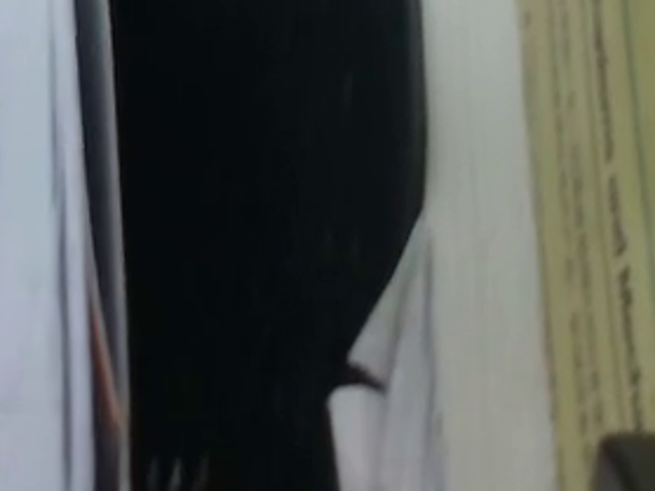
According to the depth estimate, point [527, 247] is sixteen centimetres from the camera.
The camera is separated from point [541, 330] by sixteen centimetres.
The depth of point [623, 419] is thirteen centimetres.
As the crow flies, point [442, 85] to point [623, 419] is six centimetres.
